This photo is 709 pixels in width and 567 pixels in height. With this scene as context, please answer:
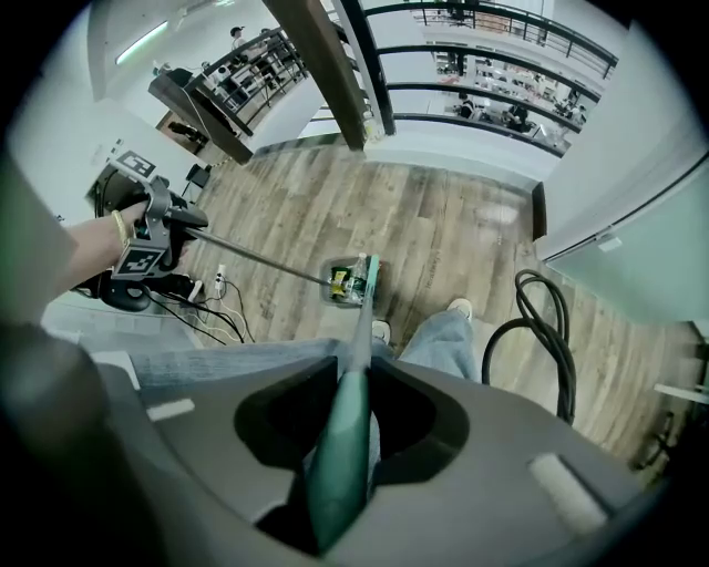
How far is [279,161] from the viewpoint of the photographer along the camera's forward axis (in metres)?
1.294

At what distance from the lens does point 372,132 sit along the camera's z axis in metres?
0.799

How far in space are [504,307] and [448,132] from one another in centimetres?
102.1

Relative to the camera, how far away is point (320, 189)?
1.049 metres

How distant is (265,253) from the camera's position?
1.101 m

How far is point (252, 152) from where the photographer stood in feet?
4.898

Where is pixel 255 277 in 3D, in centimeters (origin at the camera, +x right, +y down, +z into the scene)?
(-70.5, 0.0, 109.0)

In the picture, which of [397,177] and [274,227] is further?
[274,227]

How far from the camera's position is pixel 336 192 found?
100.4 centimetres

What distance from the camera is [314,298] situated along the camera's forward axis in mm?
910

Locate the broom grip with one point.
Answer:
[335, 460]

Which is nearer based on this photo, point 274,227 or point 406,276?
point 406,276

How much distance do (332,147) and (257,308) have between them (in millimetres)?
1308

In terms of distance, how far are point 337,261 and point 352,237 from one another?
0.158 m

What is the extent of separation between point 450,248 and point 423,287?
0.754 ft

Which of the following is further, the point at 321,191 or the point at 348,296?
the point at 321,191

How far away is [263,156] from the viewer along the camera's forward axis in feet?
4.697

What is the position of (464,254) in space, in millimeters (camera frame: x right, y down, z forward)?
(517, -110, 710)
